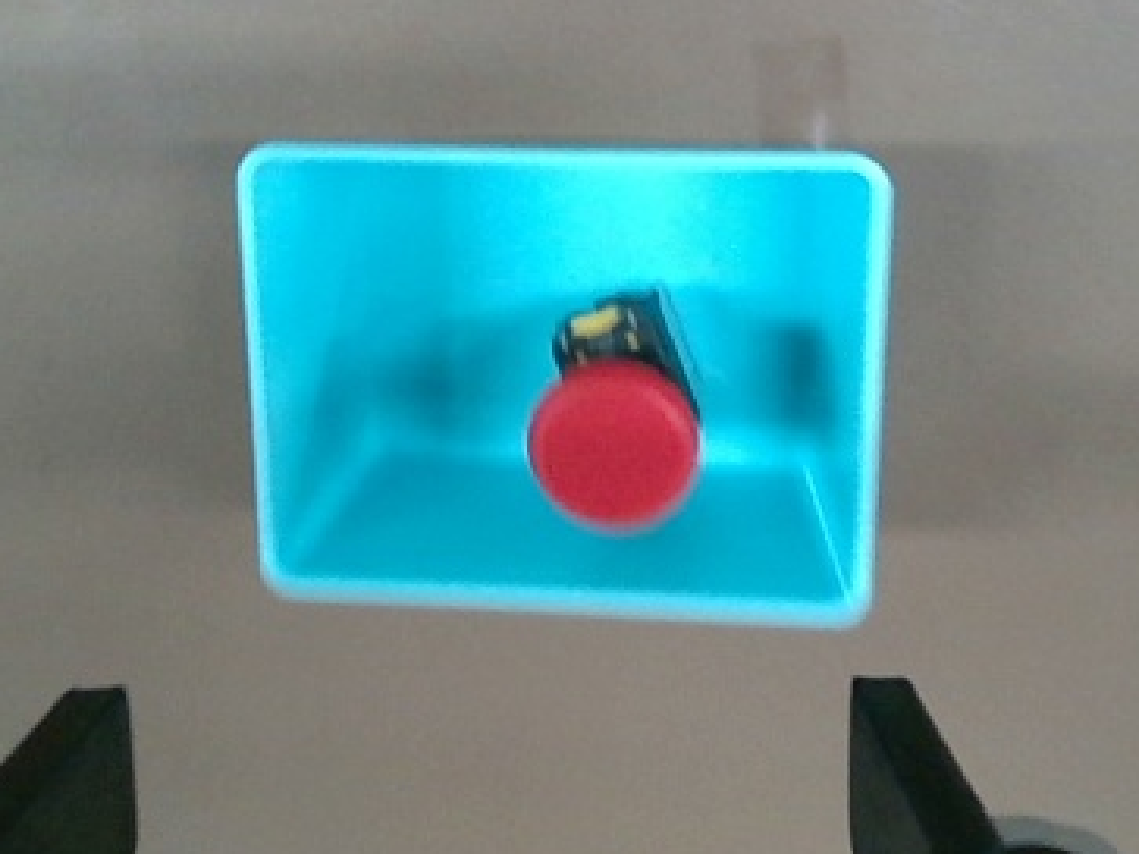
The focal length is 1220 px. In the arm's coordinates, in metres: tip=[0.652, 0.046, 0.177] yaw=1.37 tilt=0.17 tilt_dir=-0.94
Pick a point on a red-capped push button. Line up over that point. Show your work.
Red-capped push button: pixel (607, 447)
Going straight down, the gripper lands at: (584, 432)
Offset right in the image ≈ 0.006 m
Offset up in the image ≈ -0.003 m
Image right, in the arm's axes = (cos(yaw), sin(yaw)) = (cos(1.37), sin(1.37)) = (0.199, 0.980)
Image up, in the arm's axes = (-sin(yaw), cos(yaw)) = (-0.980, 0.199)
Move = offset right × image right + offset up × image up = 0.006 × (0.199, 0.980) + (-0.003) × (-0.980, 0.199) = (0.004, 0.005) m
New position = tip + move = (0.652, 0.046) + (0.004, 0.005) = (0.656, 0.051) m
Distance to move = √(0.004² + 0.005²) = 0.006 m
Lined up to begin with (within 0.02 m)? 0.006 < 0.02, so yes
